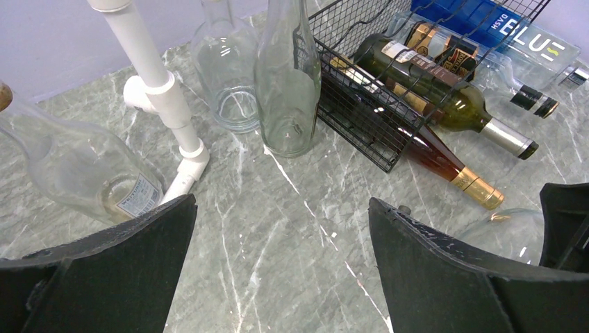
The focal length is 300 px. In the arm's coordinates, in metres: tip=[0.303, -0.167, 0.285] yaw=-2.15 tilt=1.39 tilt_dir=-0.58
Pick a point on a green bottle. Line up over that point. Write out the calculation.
Green bottle: at (460, 114)
Where the gripper would land: (285, 282)
Error right in the image ≈ 0.247 m
Error up in the image ≈ 0.219 m
Image right, in the arm's axes = (cos(yaw), sin(yaw)) = (cos(-2.15), sin(-2.15)) = (-0.547, -0.837)
Image up, in the arm's axes = (-sin(yaw), cos(yaw)) = (0.837, -0.547)
Move = error right × image right + error up × image up = 0.247 × (-0.547, -0.837) + 0.219 × (0.837, -0.547) = (0.048, -0.327) m
Target = tip + move = (0.303, -0.167) + (0.048, -0.327) = (0.351, -0.494) m
Distance to move = √(0.048² + (-0.327)²) = 0.331 m
Lined up before moving (within 0.02 m)? 0.331 ≥ 0.02, so no
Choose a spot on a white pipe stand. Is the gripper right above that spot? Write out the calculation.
White pipe stand: at (152, 93)
Where the gripper would land: (285, 282)
Error right in the image ≈ -0.134 m
Error up in the image ≈ 0.149 m
Image right, in the arm's axes = (cos(yaw), sin(yaw)) = (cos(-2.15), sin(-2.15)) = (-0.547, -0.837)
Image up, in the arm's axes = (-sin(yaw), cos(yaw)) = (0.837, -0.547)
Move = error right × image right + error up × image up = -0.134 × (-0.547, -0.837) + 0.149 × (0.837, -0.547) = (0.198, 0.031) m
Target = tip + move = (0.303, -0.167) + (0.198, 0.031) = (0.501, -0.136) m
Distance to move = √(0.198² + 0.031²) = 0.200 m
Lined up (within 0.02 m)? 0.200 ≥ 0.02, so no
